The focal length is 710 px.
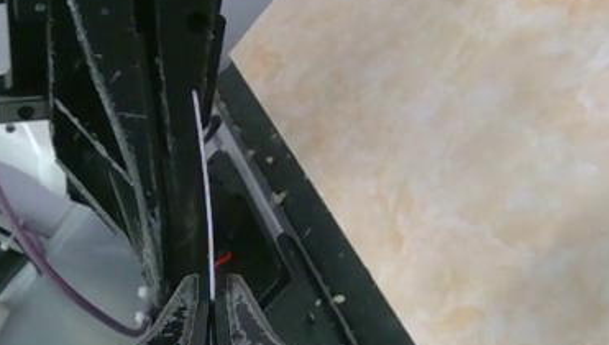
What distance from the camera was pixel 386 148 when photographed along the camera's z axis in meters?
0.498

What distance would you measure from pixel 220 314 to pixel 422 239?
32.6cm

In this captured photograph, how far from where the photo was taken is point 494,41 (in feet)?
1.559

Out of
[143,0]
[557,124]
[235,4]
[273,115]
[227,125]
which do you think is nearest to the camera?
[143,0]

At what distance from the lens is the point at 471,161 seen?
436mm

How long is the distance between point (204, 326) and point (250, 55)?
63.5 centimetres

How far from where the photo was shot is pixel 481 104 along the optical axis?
455 millimetres

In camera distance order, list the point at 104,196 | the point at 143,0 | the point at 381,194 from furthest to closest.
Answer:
the point at 381,194
the point at 104,196
the point at 143,0

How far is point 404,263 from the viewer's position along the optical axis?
1.419 feet

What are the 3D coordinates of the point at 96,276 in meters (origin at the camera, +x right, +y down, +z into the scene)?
(-0.216, 0.108, 0.714)

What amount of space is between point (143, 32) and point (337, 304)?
0.951 ft

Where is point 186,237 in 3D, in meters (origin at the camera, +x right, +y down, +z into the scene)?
(-0.034, 0.019, 0.203)

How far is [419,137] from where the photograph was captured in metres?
0.481

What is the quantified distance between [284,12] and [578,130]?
1.273 ft

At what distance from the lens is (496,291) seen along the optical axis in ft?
1.234

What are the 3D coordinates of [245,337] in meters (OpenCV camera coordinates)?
(-0.009, 0.024, 0.103)

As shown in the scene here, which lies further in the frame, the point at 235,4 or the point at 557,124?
the point at 235,4

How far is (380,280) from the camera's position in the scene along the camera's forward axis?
43.8 centimetres

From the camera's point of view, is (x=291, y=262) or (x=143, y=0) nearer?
(x=143, y=0)

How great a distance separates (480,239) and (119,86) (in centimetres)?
25.7

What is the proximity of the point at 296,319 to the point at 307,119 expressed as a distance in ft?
0.601

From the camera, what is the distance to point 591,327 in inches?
13.03
